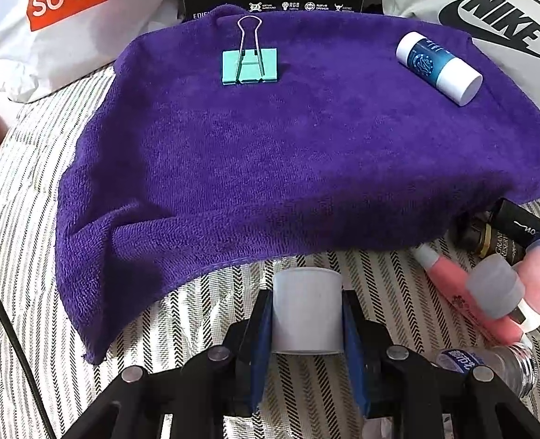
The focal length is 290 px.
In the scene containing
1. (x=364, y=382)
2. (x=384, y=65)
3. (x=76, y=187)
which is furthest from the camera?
(x=384, y=65)

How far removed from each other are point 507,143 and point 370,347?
220 millimetres

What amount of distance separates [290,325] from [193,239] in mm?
48

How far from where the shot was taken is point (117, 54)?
239mm

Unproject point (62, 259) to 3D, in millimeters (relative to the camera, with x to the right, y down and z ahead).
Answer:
(-85, 15, 94)

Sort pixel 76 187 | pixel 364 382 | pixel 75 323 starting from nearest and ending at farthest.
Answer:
pixel 364 382
pixel 75 323
pixel 76 187

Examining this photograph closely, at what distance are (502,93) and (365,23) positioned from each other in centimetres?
14.7

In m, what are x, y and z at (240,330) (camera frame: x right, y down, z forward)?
(-0.011, 0.037, 0.091)

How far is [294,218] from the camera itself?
0.110 metres

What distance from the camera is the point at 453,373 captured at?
61 millimetres

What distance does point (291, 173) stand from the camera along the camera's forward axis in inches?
6.19

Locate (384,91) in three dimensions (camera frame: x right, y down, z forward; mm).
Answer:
(86, -101, 195)

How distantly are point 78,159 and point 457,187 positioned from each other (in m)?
0.189

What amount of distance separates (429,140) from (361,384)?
16.8cm

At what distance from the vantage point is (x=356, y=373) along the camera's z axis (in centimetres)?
7.3

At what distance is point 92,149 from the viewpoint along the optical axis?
5.18 inches

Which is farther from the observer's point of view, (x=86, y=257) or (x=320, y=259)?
(x=320, y=259)

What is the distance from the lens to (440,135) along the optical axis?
0.564 feet

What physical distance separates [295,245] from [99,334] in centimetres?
9.5

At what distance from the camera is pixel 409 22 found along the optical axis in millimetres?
217

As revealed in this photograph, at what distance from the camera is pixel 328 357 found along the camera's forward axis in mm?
114

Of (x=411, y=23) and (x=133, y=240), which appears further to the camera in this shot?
(x=411, y=23)

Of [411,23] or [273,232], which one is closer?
[273,232]
